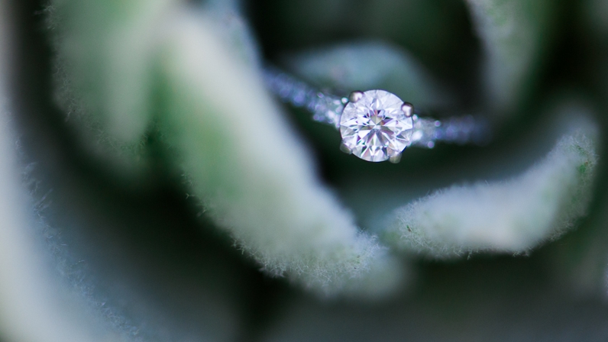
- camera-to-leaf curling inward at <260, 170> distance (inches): 2
